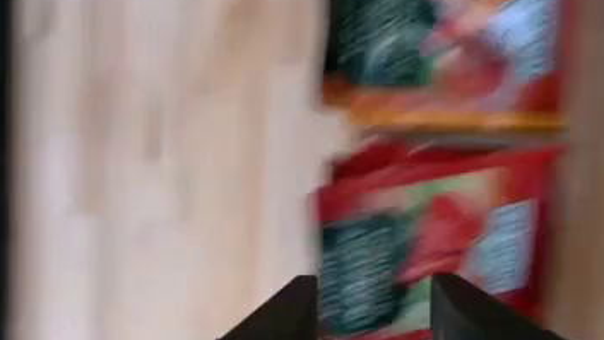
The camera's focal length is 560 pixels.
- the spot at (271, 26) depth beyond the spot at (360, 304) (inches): 4.0
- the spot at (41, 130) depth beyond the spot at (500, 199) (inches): 8.6
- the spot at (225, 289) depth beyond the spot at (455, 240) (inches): 4.9
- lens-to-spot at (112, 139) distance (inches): 13.6
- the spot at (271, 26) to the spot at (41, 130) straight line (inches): 7.9
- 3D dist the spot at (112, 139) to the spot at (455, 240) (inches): 9.6
